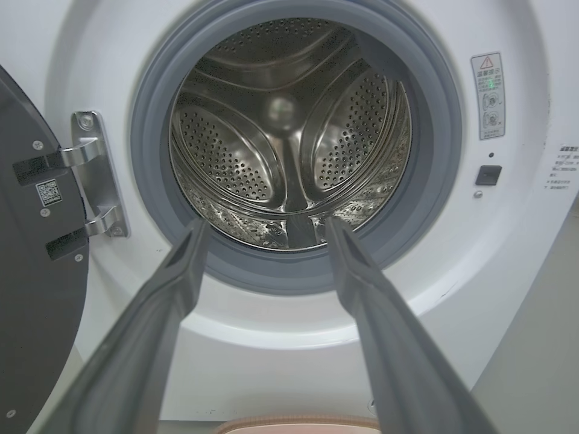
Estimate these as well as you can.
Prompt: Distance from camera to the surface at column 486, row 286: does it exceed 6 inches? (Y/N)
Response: Y

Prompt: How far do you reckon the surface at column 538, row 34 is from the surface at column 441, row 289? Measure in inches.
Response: About 11.2 inches

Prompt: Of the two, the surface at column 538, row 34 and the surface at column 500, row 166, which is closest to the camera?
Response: The surface at column 538, row 34

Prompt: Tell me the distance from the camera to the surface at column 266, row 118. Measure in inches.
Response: About 25.7 inches

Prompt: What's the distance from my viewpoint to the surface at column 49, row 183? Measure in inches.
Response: About 9.5 inches

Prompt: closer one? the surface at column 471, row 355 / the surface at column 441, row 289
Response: The surface at column 441, row 289

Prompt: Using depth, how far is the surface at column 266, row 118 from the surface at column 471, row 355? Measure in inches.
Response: About 22.4 inches

